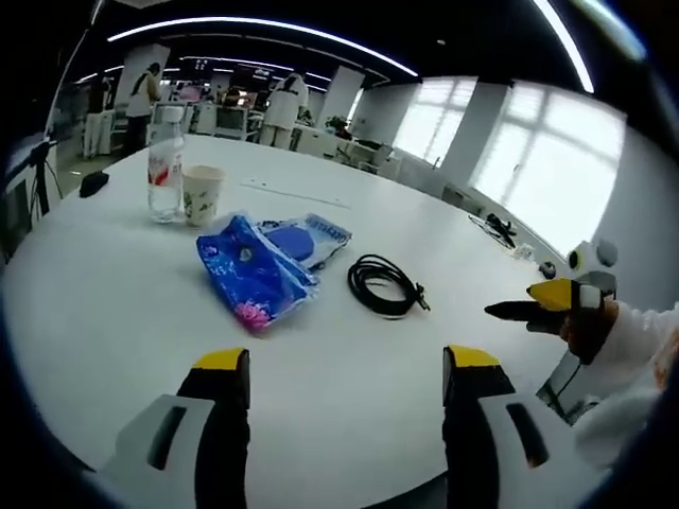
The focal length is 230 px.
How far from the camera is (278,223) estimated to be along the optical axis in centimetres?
37.1

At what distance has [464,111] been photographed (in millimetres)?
2635

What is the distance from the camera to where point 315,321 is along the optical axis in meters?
0.240

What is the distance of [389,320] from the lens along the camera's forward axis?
281 millimetres

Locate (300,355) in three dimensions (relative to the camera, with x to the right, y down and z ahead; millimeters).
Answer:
(-44, 100, 197)

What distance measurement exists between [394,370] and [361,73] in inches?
259.85

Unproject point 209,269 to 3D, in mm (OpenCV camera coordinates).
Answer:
(-147, 19, 208)

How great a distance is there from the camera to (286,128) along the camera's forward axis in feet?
7.733

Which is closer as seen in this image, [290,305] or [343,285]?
[290,305]

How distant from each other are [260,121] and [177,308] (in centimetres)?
296.0

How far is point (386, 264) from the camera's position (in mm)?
400

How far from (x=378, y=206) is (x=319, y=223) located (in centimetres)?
33.5

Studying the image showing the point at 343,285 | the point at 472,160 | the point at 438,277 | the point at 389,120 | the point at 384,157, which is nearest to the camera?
the point at 343,285

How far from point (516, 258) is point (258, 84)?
3.476m

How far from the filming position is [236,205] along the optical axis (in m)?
0.386

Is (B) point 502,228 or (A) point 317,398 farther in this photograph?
(B) point 502,228

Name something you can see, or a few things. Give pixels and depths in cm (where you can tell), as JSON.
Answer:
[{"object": "clear water bottle", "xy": [163, 164]}, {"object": "round white table", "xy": [127, 350]}, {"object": "coiled black cable", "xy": [384, 284]}, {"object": "flat blue pouch", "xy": [305, 235], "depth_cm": 36.1}, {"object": "paper cup", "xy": [202, 194], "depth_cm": 26.2}, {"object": "crumpled blue flowered packet", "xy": [251, 282], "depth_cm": 22.3}]

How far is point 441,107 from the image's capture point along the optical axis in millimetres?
3108
